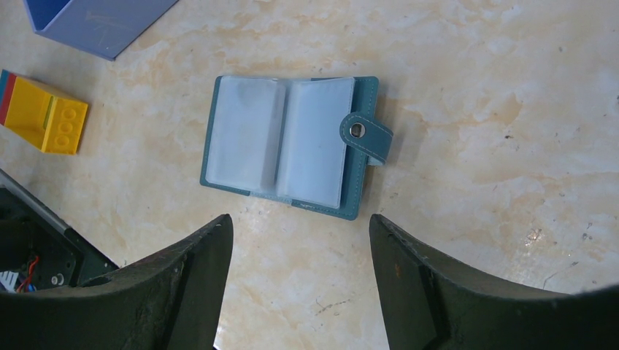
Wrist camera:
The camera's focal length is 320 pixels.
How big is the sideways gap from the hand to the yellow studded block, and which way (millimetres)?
Lining my fingers up with the yellow studded block takes a sideways move of 274 mm left.

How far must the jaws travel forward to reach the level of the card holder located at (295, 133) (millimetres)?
The gripper's remaining advance to be level with the card holder located at (295, 133) is 108 mm.

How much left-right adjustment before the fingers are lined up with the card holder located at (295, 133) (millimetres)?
Seen from the wrist camera, the card holder located at (295, 133) is offset from the fingertips by 7 mm left.

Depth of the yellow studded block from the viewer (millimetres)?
The camera is separated from the yellow studded block by 338 mm.

